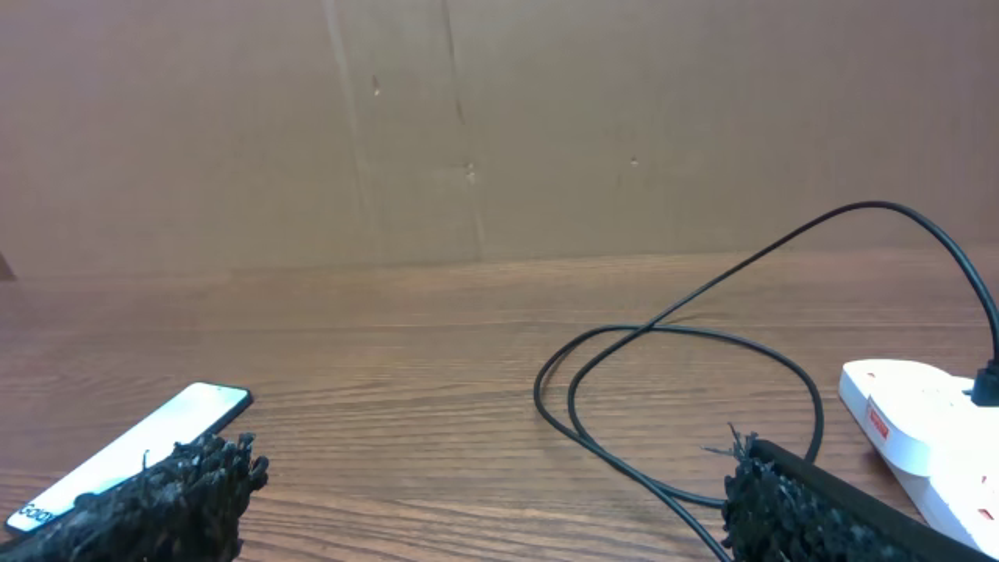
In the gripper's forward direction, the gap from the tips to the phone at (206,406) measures 266 mm.
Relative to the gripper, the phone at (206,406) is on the left.
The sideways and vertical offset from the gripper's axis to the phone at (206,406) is 244 mm to the left and 202 mm down.
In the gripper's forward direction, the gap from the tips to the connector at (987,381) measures 149 mm.
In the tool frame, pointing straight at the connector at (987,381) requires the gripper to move down.
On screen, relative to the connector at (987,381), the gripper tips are lower.
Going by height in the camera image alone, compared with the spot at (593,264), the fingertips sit lower.
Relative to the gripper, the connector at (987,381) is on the right.
